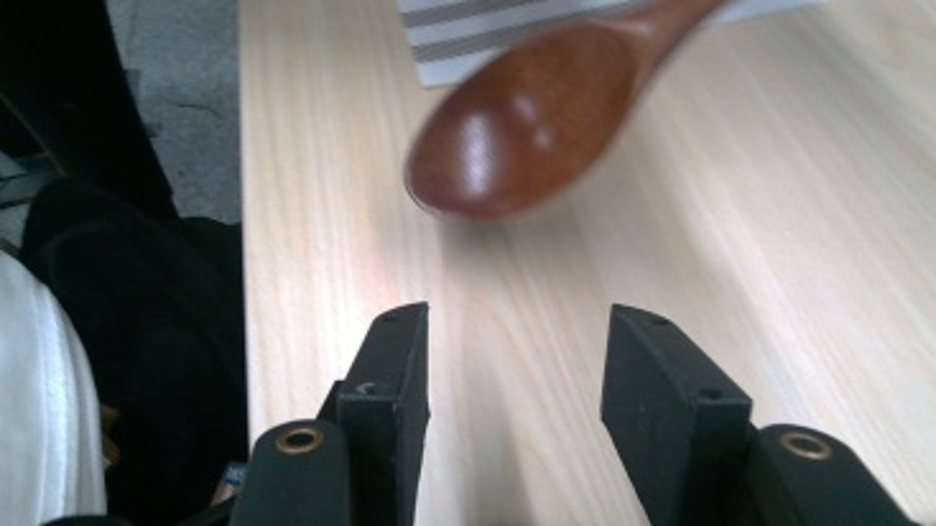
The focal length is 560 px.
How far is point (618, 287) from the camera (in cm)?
16.1
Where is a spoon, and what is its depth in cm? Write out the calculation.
Pixel: (521, 128)
Edge pixels: (525, 42), (603, 146)
Span in the image = √((603 − 525)² + (146 − 42)²) = 130 px
Physical span ≈ 3.4 cm
Depth = focal length × physical span ÷ span in the image = 560 × 3.4 ÷ 130 = 14.6 cm
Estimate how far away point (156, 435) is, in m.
0.222
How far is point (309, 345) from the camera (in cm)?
16.0
